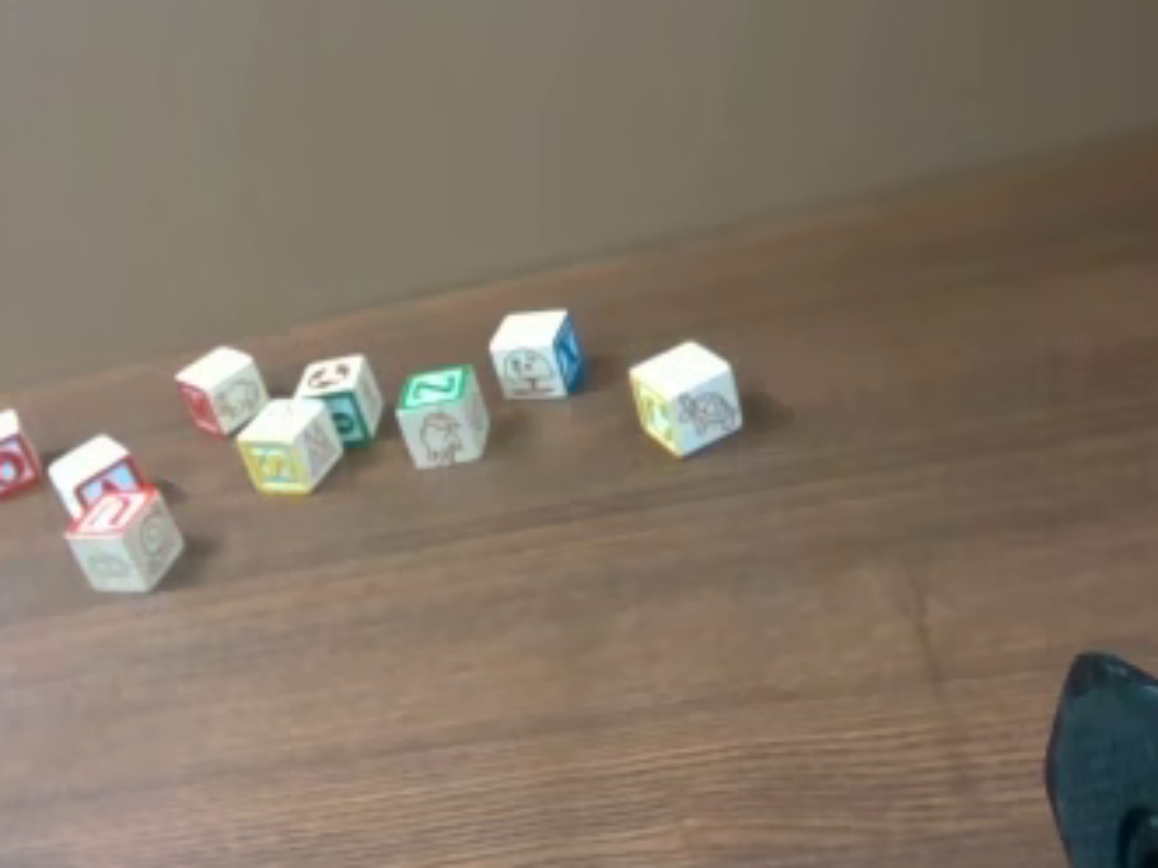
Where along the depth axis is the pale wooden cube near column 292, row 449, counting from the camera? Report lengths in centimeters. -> About 48.5 centimeters
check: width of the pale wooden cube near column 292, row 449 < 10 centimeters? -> Yes
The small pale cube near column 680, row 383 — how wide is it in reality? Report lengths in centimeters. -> About 4.2 centimeters
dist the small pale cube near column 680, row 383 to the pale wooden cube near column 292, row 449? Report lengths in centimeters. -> About 16.8 centimeters
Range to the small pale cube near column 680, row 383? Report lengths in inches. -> About 17.3 inches
